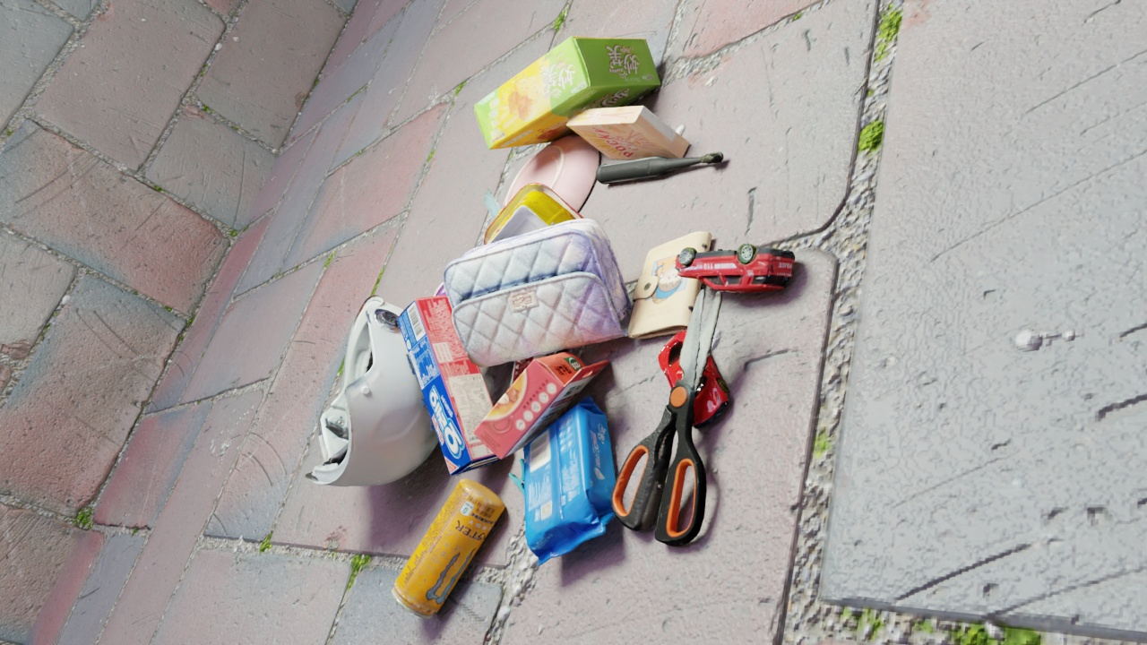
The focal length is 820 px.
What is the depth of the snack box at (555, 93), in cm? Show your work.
Edges: (479, 127), (649, 47)
Real span ≈ 25.6 cm
Span in pixels = √((649 − 479)² + (127 − 47)²) = 188 px
Depth = focal length × real span / span in pixels = 820 × 25.6 / 188 = 111.7 cm
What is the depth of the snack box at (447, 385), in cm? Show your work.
Edges: (424, 297), (482, 466)
Real span ≈ 20.8 cm
Span in pixels = √((482 − 424)² + (466 − 297)²) = 179 px
Depth = focal length × real span / span in pixels = 820 × 20.8 / 179 = 95.3 cm
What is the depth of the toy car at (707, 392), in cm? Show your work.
Edges: (671, 337), (719, 415)
Real span ≈ 8.5 cm
Span in pixels = √((719 − 671)² + (415 − 337)²) = 92 px
Depth = focal length × real span / span in pixels = 820 × 8.5 / 92 = 75.8 cm
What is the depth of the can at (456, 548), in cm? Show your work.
Edges: (487, 487), (406, 609)
Real span ≈ 15.9 cm
Span in pixels = √((487 − 406)² + (609 − 487)²) = 146 px
Depth = focal length × real span / span in pixels = 820 × 15.9 / 146 = 89.3 cm
